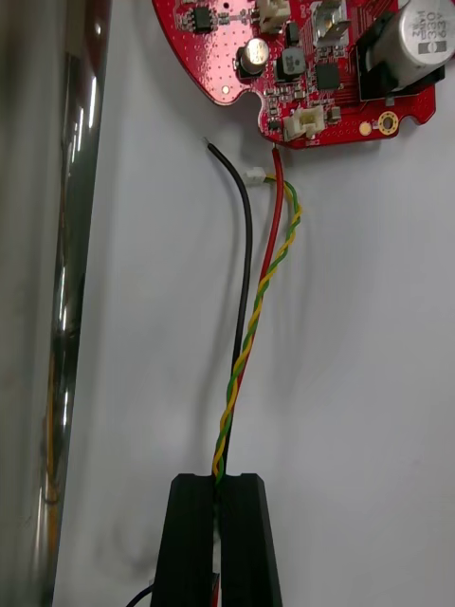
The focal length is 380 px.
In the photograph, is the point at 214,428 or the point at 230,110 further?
the point at 214,428

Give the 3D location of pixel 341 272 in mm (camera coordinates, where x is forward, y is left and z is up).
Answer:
(118, -39, 10)

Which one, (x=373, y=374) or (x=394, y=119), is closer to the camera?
(x=394, y=119)

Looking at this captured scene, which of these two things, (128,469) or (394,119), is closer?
(394,119)

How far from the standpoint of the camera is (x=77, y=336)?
122mm

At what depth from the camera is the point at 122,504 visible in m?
0.135

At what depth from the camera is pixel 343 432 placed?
129mm

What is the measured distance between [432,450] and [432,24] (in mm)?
127

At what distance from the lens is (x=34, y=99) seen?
9.5 centimetres

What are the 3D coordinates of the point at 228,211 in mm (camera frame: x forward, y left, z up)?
(115, -3, 28)

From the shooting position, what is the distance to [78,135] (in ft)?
0.350

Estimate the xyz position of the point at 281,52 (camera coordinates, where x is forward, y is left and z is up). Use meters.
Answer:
(0.092, -0.015, 0.062)

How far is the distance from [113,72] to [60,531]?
0.515ft

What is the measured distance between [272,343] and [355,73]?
81 mm

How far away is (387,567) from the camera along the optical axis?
140 mm

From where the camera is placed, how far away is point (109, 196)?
114 mm

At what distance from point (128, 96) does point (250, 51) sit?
0.039 metres

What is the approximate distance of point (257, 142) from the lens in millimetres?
111

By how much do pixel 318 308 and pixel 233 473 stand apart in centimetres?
6.6

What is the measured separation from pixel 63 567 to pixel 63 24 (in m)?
0.180

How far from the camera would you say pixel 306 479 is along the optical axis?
133 millimetres
